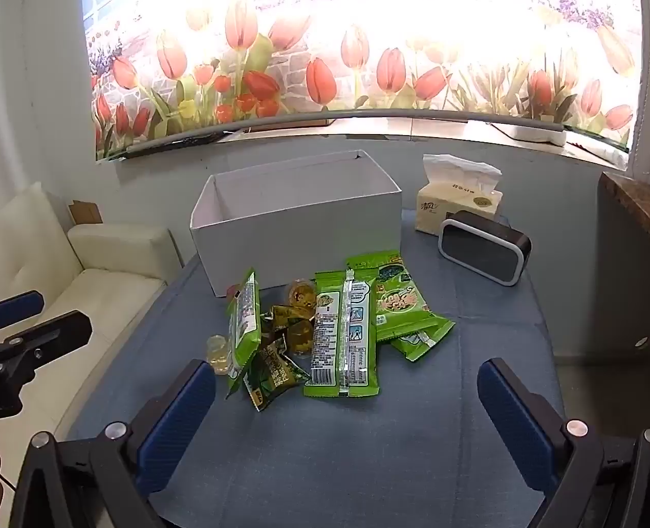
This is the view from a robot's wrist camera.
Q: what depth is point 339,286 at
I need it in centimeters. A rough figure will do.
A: 36 centimeters
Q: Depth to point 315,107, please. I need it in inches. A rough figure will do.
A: 24 inches
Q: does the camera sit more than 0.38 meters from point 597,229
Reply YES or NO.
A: YES
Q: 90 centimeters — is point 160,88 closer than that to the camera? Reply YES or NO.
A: YES
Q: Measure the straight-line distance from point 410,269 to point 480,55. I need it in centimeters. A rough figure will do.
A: 46 centimeters
